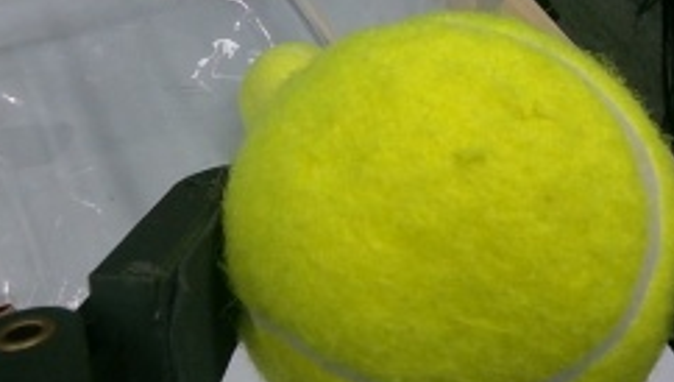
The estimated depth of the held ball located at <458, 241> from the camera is 68 mm.
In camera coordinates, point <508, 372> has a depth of 67 mm.
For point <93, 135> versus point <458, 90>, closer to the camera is point <458, 90>.
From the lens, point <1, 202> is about 341 mm away.
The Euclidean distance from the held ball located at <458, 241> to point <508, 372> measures 16 mm.
